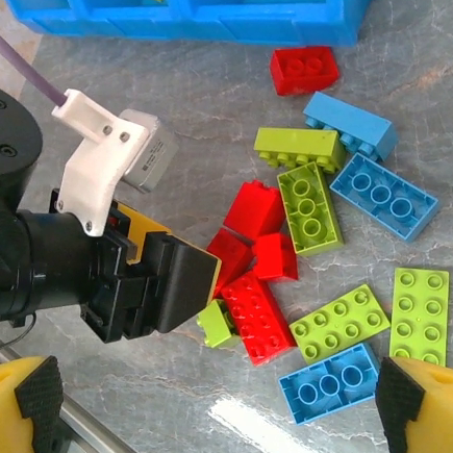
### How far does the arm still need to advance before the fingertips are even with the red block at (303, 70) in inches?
about 11.1 inches

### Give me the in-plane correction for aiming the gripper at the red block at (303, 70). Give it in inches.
right by 2.8 inches, up by 1.6 inches

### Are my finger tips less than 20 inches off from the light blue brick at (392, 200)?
yes

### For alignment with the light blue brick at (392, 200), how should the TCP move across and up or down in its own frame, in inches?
right by 4.6 inches, down by 1.3 inches

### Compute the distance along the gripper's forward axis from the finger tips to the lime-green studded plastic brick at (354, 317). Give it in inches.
about 5.9 inches

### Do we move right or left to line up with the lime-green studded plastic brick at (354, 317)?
right

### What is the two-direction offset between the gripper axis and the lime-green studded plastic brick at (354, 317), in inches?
right by 3.7 inches, down by 4.1 inches

